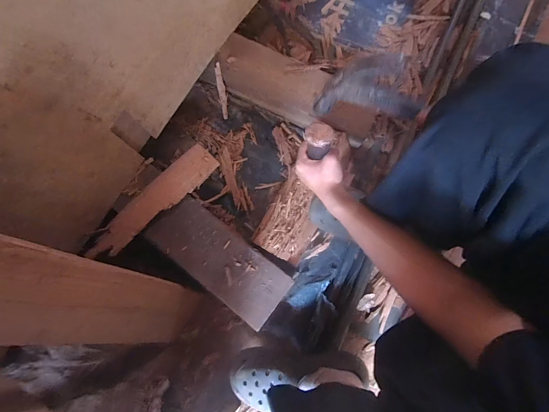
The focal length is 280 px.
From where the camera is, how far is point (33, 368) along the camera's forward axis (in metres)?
0.506

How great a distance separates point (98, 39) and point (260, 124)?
1.158ft

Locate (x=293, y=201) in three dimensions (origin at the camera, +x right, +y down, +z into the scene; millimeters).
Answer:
(38, -9, 567)

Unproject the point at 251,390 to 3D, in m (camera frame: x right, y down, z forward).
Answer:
(-0.042, 0.330, 0.492)

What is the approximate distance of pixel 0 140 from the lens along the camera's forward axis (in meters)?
0.341

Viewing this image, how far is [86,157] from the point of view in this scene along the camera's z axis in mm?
459

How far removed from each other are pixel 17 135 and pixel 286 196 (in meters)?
0.424

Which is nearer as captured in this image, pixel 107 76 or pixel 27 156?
pixel 27 156

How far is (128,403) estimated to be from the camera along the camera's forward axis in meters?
0.534

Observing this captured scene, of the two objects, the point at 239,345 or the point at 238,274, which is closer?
the point at 238,274

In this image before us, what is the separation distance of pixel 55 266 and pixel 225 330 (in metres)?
0.362

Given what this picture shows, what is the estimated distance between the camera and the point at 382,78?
0.671 meters

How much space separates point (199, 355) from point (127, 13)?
2.062ft

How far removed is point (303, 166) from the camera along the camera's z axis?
18.06 inches

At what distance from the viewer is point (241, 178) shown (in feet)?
2.052

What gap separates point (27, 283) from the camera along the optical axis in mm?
314

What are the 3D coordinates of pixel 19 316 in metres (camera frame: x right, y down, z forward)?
(-0.299, 0.130, 0.324)

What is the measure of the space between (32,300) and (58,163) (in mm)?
207

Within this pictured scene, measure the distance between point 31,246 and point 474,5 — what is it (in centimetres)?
107.1

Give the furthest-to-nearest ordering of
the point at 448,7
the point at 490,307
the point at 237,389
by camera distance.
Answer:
the point at 448,7
the point at 237,389
the point at 490,307

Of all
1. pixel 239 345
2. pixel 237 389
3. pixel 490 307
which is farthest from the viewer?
pixel 239 345

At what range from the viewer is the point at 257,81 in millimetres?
629

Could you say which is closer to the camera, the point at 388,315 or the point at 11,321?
the point at 11,321
